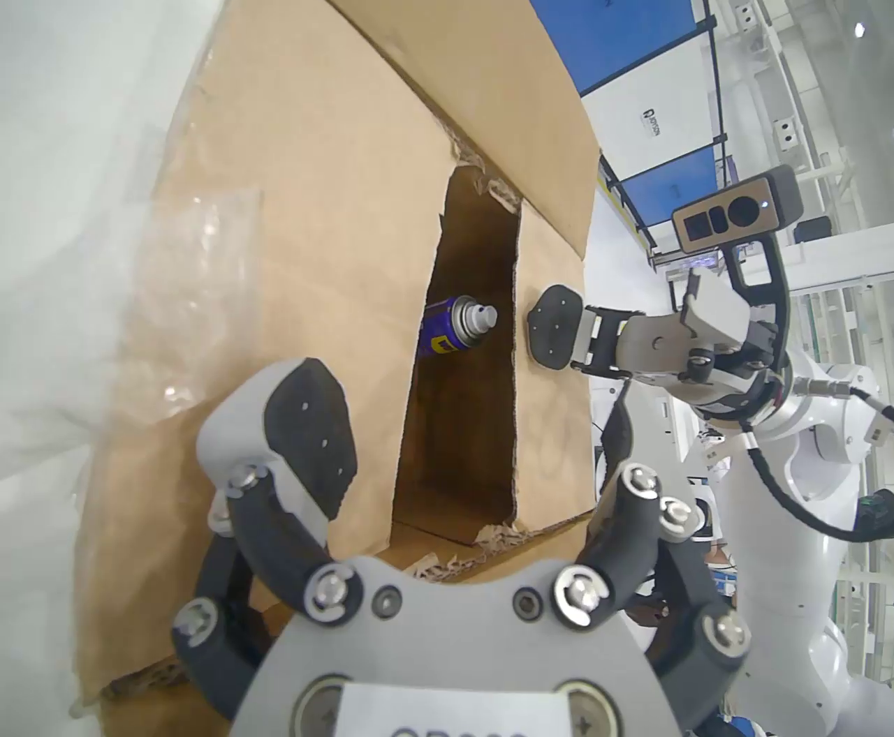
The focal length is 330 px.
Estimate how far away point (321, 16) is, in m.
0.122
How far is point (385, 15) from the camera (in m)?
0.140
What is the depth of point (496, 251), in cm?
28.8
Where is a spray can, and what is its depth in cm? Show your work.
Location: (455, 323)
Opposite edges: (450, 298), (460, 349)
Size in pixels = √((460 - 450)² + (349 - 298)²) = 52 px
Actual size ≈ 4.2 cm
Depth = focal length × actual size / size in pixels = 330 × 4.2 / 52 = 26.7 cm
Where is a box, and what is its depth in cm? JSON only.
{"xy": [420, 152], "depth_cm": 17.1}
